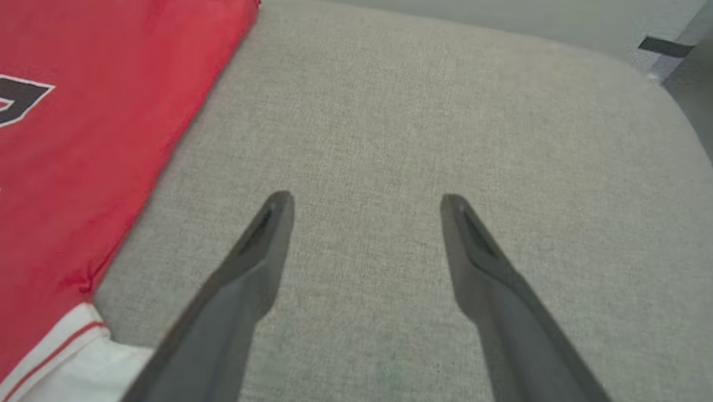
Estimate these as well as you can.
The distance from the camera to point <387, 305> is 194 mm.
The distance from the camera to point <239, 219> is 207 mm.
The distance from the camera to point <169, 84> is 251 mm.
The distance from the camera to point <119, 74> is 255 mm.
